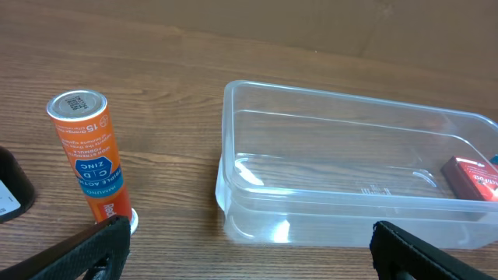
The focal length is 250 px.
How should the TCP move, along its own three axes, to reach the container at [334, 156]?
right: 109 mm, down: 89 mm, forward: 212 mm

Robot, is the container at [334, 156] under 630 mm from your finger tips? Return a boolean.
true

